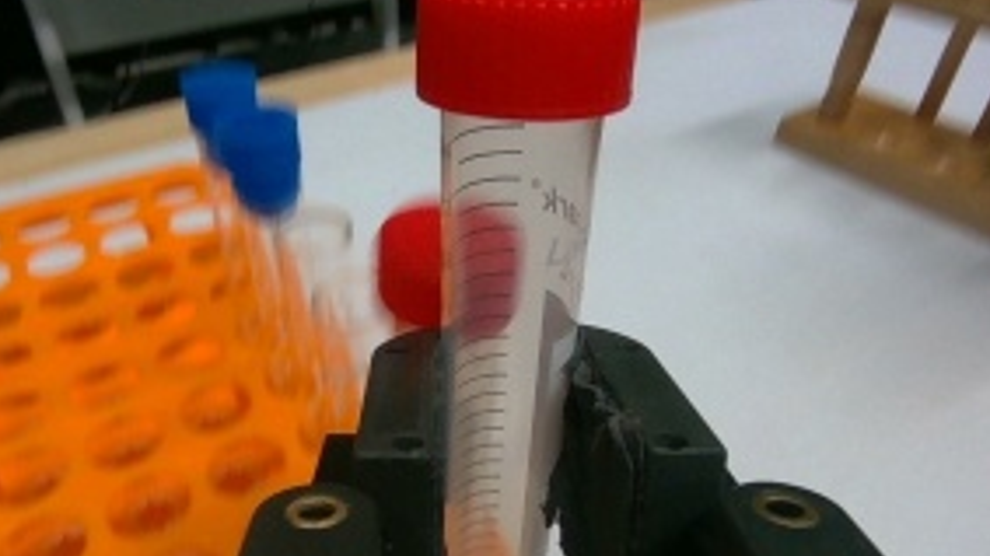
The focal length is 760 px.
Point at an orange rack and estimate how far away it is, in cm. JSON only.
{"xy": [75, 417], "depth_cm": 18.7}
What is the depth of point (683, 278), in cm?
31.1
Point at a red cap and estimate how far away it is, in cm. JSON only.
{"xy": [529, 29], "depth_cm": 7.1}
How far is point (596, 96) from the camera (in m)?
0.075
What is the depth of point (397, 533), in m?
0.080
